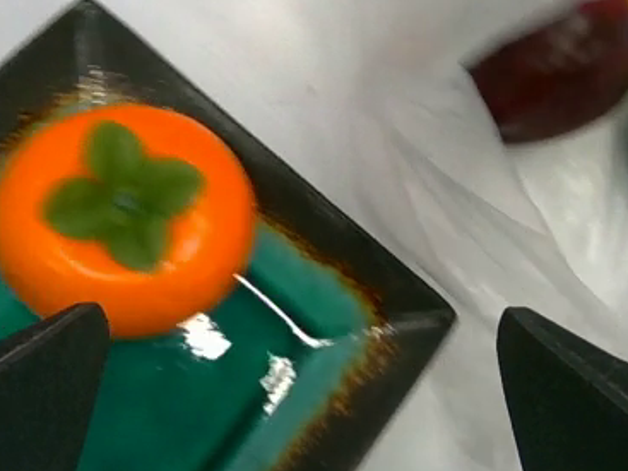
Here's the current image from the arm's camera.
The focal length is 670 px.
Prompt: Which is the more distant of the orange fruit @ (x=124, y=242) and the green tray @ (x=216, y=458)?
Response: The green tray

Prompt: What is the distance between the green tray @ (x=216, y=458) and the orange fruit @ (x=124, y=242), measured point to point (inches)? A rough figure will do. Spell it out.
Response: Four inches

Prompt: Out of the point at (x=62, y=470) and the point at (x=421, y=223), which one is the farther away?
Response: The point at (x=421, y=223)

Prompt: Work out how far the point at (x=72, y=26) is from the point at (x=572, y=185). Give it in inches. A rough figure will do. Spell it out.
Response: Ten inches

